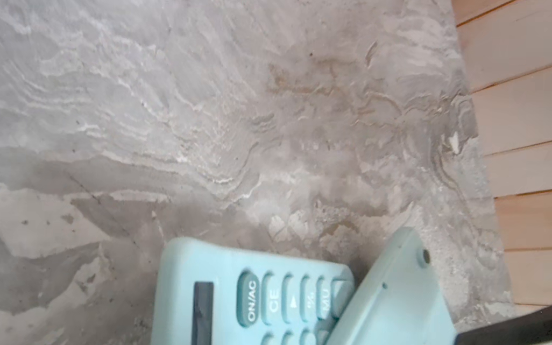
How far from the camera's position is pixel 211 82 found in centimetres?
16.0

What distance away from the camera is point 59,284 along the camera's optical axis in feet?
0.316

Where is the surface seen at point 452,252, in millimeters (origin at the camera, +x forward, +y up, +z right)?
(347, -67, 144)

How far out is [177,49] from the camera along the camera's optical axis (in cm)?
14.9

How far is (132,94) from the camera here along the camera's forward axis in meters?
0.129

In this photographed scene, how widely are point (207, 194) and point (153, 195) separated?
26mm

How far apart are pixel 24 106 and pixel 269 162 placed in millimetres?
110

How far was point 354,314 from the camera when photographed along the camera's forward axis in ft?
0.518

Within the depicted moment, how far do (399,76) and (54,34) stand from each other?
25.2 centimetres

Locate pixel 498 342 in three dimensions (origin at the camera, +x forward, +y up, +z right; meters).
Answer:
(0.175, -0.070, 0.093)

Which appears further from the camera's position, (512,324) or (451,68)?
(451,68)

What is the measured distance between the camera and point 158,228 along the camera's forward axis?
0.127m

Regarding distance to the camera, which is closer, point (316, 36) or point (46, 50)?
point (46, 50)

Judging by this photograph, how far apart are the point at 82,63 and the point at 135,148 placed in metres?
0.031

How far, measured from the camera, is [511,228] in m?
0.501

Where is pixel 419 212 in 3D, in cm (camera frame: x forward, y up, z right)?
(30.5, -3.1, 10.3)

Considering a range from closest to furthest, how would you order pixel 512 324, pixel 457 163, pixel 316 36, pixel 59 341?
pixel 59 341, pixel 512 324, pixel 316 36, pixel 457 163

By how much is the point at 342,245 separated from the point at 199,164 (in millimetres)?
108

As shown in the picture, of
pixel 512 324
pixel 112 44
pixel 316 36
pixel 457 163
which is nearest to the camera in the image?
pixel 112 44

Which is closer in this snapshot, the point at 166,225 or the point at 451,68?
the point at 166,225

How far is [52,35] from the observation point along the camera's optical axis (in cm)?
11.0

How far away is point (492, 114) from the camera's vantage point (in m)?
0.474
